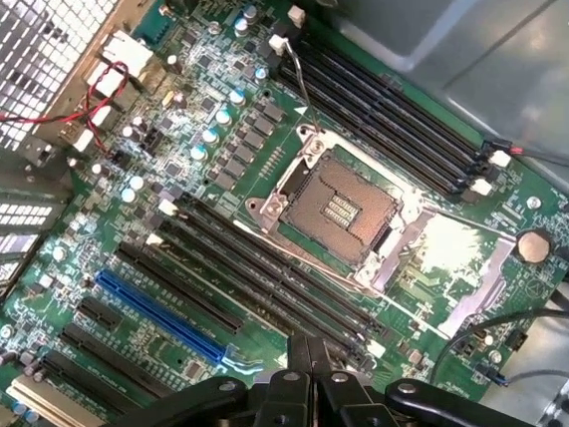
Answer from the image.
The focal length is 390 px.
How much is the width of the CPU socket at pixel x=337, y=209 (mm)? Use a full sentence.

The CPU socket at pixel x=337, y=209 is roughly 87 millimetres across.

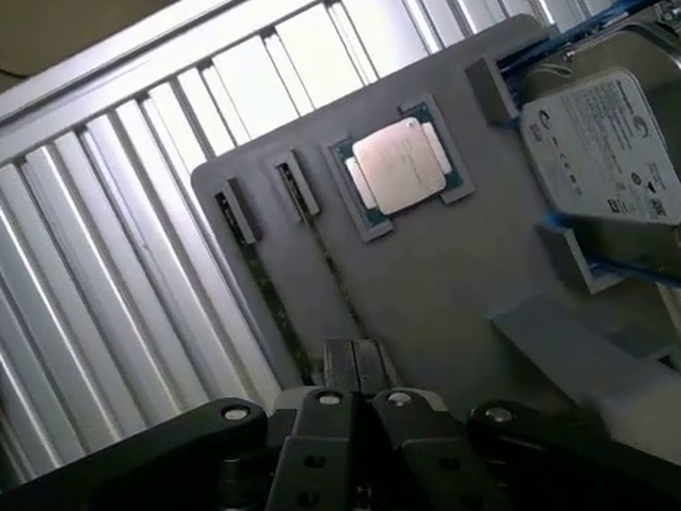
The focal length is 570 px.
How much is the width of the square silver processor at pixel x=396, y=166 (mm)? Use a full sentence.

The square silver processor at pixel x=396, y=166 is roughly 50 millimetres across.

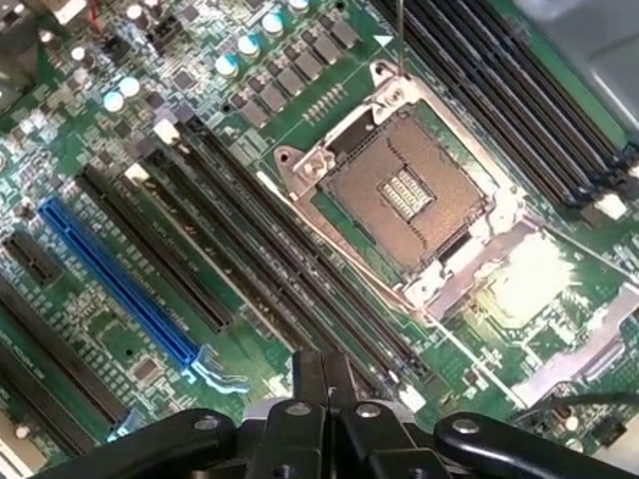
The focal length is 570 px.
How much is the width of the square silver processor socket at pixel x=415, y=194 (mm)? Use a full sentence.

The square silver processor socket at pixel x=415, y=194 is roughly 88 millimetres across.

